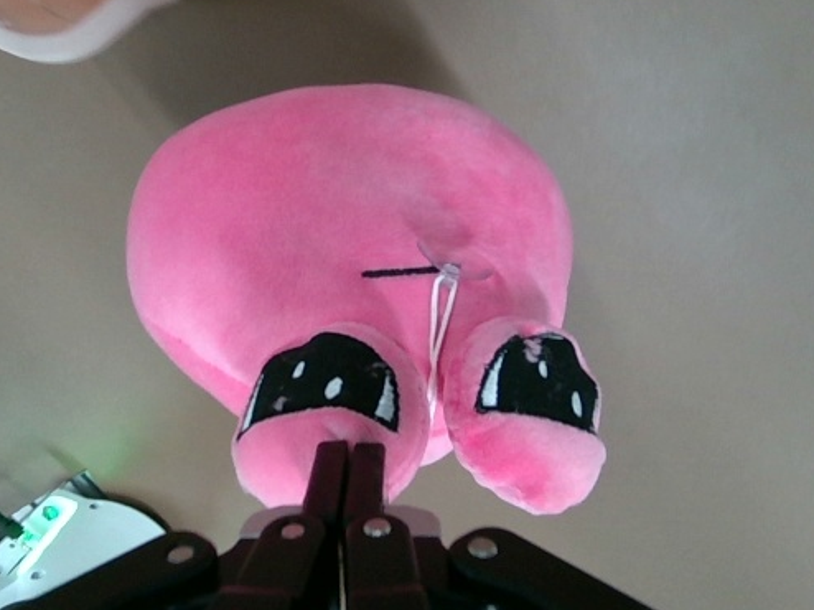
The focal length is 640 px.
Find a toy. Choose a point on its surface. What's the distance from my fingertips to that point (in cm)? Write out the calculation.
Where the fingertips would meet: pixel (350, 477), depth ≈ 16.4 cm
Toy: pixel (350, 251), depth ≈ 21.6 cm
Forward = object depth - fingertip depth = 21.6 - 16.4 = 5.2 cm
Right of the fingertips ≈ -0.4 cm
Down from the fingertips ≈ -5.8 cm
Total distance = sqrt(forward^2 + right^2 + down^2) = sqrt(5.2^2 + (-0.4)^2 + (-5.8)^2) = 7.8 cm
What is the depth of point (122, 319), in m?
0.561
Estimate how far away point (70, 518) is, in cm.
62.3
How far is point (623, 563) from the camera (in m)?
0.595
